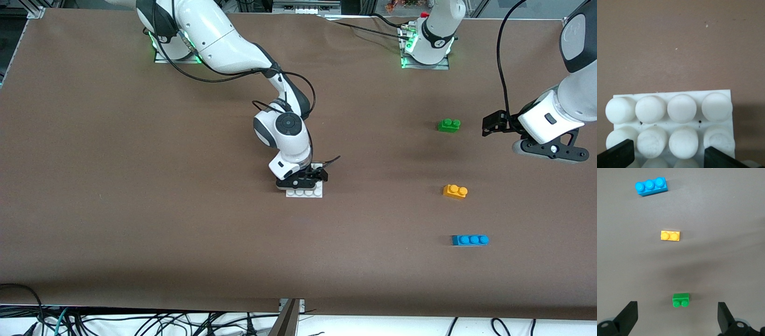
What's the camera depth reading for the green brick at (680, 300)? A rough figure will do.
20 in.
What's the camera depth reading for the blue three-stud brick at (651, 187)? A rough figure will do.
16 in.
What's the camera depth reading for the point at (738, 208)? A rough figure will do.
18 in.
What's the camera depth reading for the point at (647, 273)? A rough figure will do.
21 in.
What's the camera depth reading for the point at (705, 238)? A rough figure will do.
20 in.
What's the camera depth reading for the point at (608, 182)? A rough figure will do.
18 in.
In three-dimensional space, how far apart are the blue three-stud brick at (651, 187) and the point at (705, 238)? A rough figure will do.
10 in.
